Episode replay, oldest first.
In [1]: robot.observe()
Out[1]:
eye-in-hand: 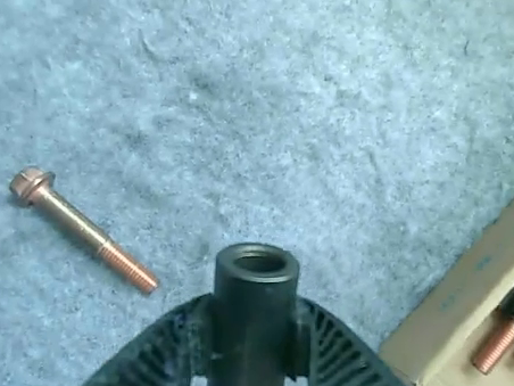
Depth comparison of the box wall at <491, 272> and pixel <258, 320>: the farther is the box wall at <491, 272>.
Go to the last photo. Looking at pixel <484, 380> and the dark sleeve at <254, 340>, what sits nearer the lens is the dark sleeve at <254, 340>.
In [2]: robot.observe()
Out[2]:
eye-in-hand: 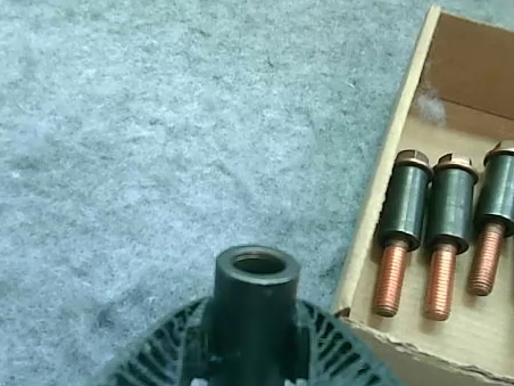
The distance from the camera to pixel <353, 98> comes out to 26.3 centimetres.
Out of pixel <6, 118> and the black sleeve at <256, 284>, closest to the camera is the black sleeve at <256, 284>.
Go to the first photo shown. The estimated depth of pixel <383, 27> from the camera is 25.0 centimetres.
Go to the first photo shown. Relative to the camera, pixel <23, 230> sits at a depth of 23.0 centimetres.
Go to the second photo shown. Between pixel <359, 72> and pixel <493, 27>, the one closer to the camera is pixel <493, 27>.
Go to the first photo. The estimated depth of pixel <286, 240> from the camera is 23.7 centimetres.
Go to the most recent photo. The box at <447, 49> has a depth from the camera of 23.9 centimetres.
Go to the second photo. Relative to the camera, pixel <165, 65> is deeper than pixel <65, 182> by 4.3 centimetres.
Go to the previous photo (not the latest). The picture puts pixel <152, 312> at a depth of 23.1 centimetres.
